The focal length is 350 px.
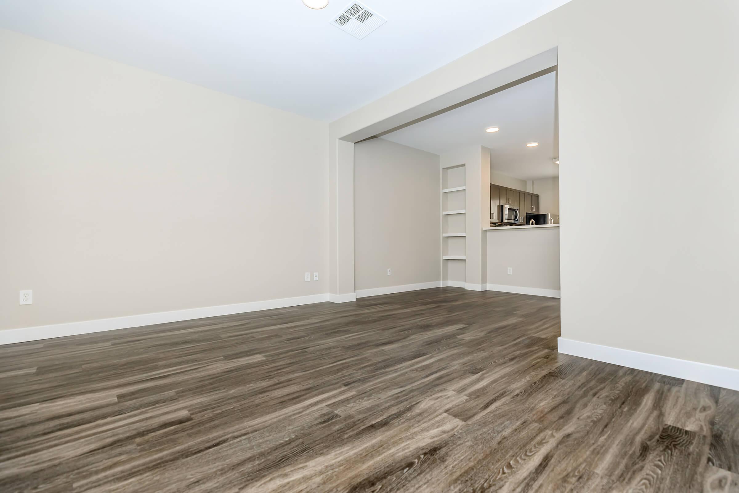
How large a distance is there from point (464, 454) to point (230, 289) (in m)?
3.33

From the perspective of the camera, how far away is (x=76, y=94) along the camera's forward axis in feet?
10.1

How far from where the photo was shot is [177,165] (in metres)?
3.60

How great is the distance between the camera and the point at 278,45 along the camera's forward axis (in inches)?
118

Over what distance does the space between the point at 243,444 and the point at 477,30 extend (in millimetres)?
3171

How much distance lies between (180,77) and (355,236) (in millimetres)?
2879

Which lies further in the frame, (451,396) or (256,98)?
(256,98)

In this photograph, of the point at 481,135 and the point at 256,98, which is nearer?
the point at 256,98

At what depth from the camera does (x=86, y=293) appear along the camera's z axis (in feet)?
10.2

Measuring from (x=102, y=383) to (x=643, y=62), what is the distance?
3.68 m

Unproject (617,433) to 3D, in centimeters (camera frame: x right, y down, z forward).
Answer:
(100, 75, 140)

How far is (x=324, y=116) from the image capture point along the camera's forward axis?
468 centimetres

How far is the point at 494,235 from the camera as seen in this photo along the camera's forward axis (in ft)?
19.7

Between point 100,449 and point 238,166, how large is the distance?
3.23 metres

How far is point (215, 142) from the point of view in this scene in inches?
152

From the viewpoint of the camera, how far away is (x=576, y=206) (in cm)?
236

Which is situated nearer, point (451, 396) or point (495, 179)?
point (451, 396)

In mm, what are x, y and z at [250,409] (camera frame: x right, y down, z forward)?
(-556, 764, 1635)

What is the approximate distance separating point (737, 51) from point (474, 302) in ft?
10.9

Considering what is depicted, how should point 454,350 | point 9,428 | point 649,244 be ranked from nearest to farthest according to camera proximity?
point 9,428 → point 649,244 → point 454,350

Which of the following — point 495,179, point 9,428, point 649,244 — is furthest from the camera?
point 495,179

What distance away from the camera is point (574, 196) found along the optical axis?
7.79ft

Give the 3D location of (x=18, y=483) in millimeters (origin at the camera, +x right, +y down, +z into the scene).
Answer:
(-1127, 759, 1119)
